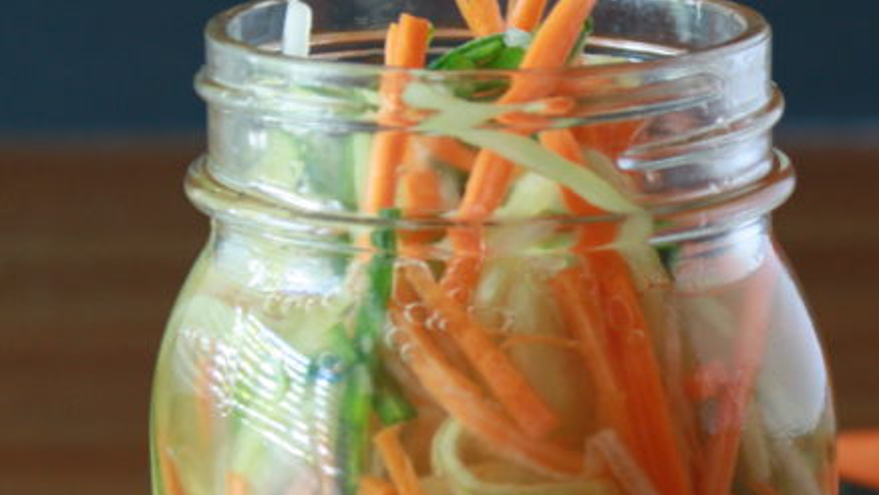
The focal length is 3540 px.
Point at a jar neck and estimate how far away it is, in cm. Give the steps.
Location: (584, 117)
Edges: (204, 99), (777, 117)
Size in pixels = √((777 − 204)² + (117 − 99)²) = 573 px
Physical size ≈ 6.7 cm
Depth = focal length × physical size ÷ size in pixels = 3540 × 6.7 ÷ 573 = 41.4 cm
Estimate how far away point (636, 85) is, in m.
0.405
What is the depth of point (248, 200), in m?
0.419
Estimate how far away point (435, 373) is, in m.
0.406
